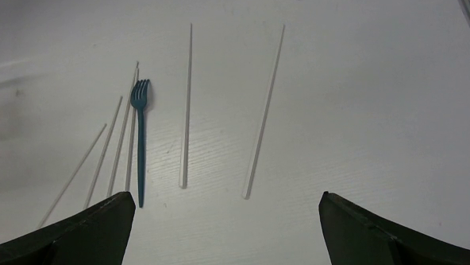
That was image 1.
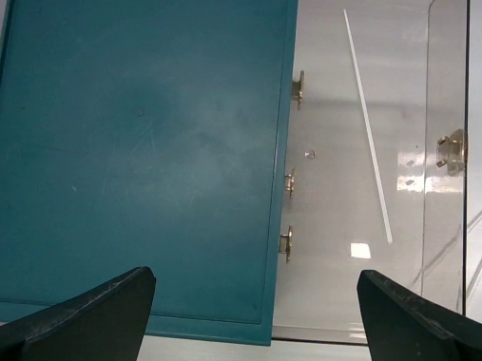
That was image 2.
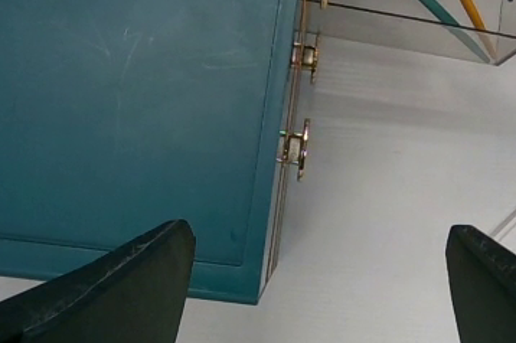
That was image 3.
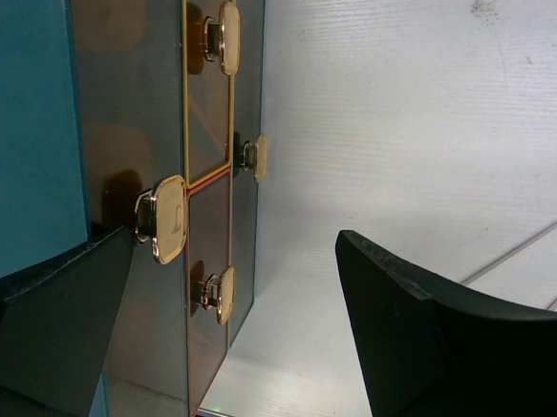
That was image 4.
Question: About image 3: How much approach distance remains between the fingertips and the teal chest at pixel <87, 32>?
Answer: ~11.4 centimeters

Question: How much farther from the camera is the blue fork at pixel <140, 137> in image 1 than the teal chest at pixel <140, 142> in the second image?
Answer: 13.1 centimeters

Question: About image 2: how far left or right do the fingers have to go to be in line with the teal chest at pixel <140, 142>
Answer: left 9.3 centimeters

